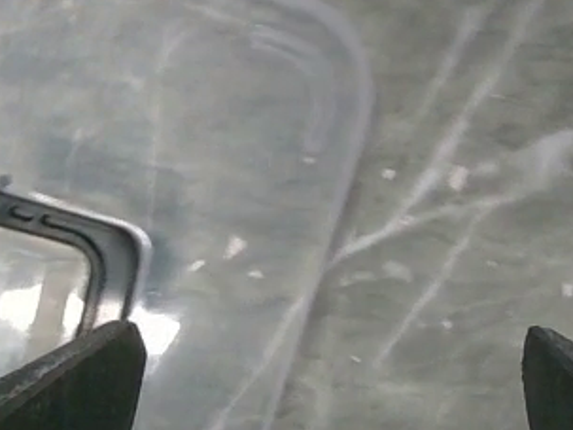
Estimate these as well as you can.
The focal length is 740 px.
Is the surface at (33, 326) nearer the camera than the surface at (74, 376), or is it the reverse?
The surface at (74, 376)
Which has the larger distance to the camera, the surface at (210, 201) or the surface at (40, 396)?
The surface at (210, 201)
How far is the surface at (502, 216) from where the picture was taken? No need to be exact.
Around 212 mm
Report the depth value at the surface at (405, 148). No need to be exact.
Around 210 mm
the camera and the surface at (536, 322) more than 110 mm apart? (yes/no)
Yes
